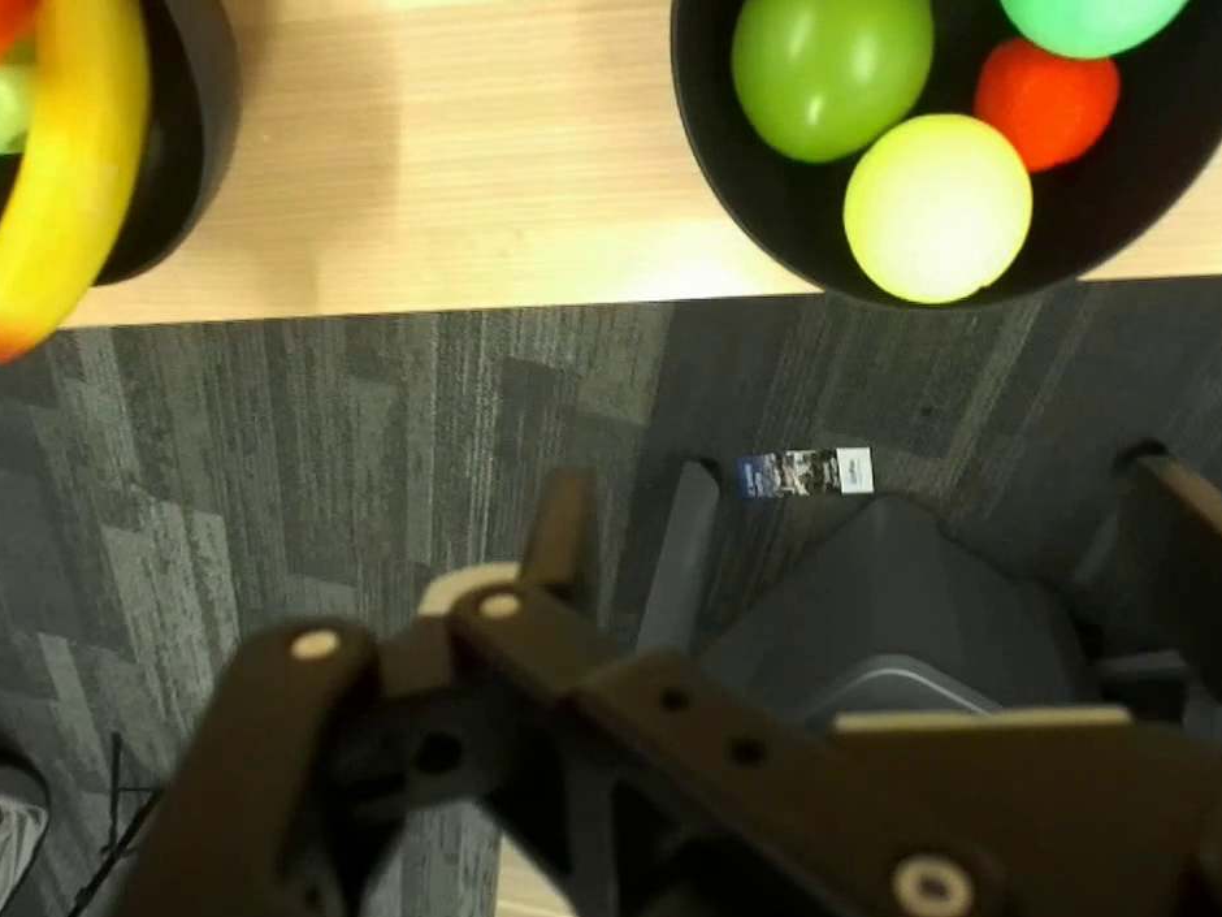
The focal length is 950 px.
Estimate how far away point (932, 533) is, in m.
1.456
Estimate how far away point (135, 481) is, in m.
1.733
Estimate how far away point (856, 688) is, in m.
1.195
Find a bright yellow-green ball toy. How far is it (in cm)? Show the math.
Position in the image: (937, 206)
Endpoints: (870, 277), (1006, 141)
Apparent size = √((1006 − 870)² + (277 − 141)²) = 192 px
Real size ≈ 5.9 cm
Distance = focal length × real size ÷ apparent size = 950 × 5.9 ÷ 192 = 29.2 cm
